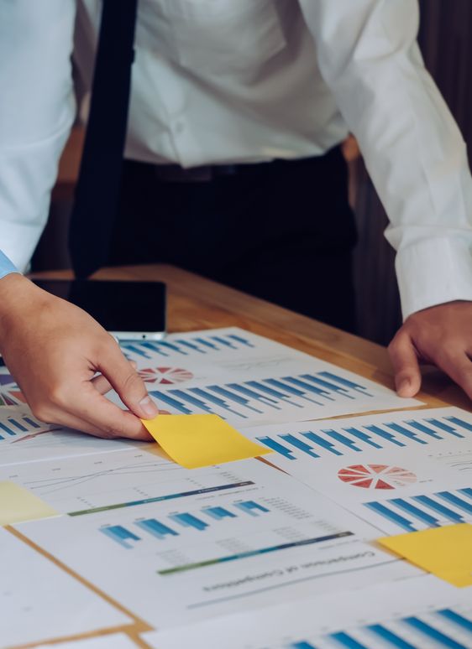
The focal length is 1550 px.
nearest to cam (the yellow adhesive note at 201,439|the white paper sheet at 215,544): white paper sheet
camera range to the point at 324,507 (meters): 0.98
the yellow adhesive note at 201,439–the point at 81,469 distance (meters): 0.09
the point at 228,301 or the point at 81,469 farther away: point at 228,301
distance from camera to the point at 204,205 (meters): 1.53
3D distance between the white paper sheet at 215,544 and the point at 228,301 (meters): 0.56
